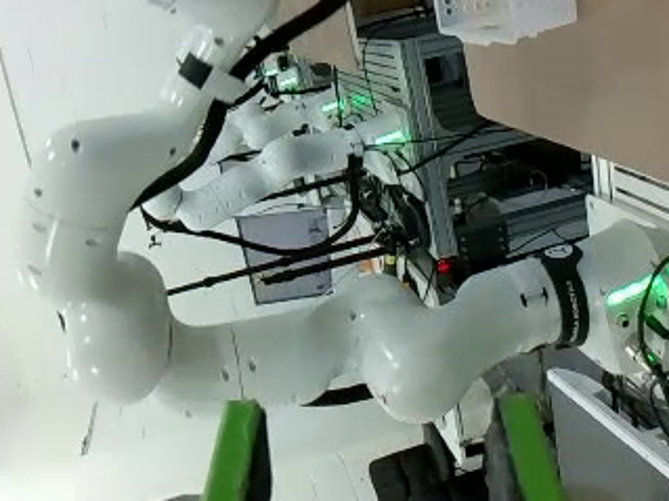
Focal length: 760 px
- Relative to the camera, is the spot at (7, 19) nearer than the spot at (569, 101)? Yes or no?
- No
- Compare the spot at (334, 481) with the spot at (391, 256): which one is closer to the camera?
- The spot at (391, 256)
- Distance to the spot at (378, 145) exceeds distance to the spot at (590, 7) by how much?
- 4.0 feet
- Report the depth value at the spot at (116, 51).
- 14.1 feet
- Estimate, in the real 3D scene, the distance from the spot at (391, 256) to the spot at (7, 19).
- 10.2 feet
